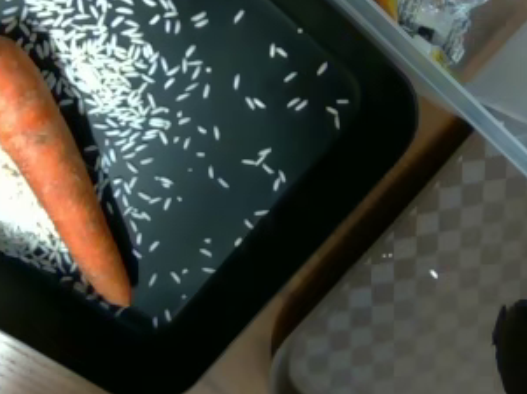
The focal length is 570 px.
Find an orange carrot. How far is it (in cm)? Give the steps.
Position in the image: (6, 86)
Endpoints: (30, 187), (81, 160)
Apparent size = √((81 - 30)² + (187 - 160)²) = 58 px
Actual size ≈ 2.4 cm
Distance from the camera = focal length · actual size / apparent size = 570 · 2.4 / 58 = 23.6 cm
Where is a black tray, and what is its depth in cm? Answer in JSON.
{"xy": [146, 361], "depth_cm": 28.3}
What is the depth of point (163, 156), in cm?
26.4
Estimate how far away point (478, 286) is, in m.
0.314
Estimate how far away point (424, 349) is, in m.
0.322
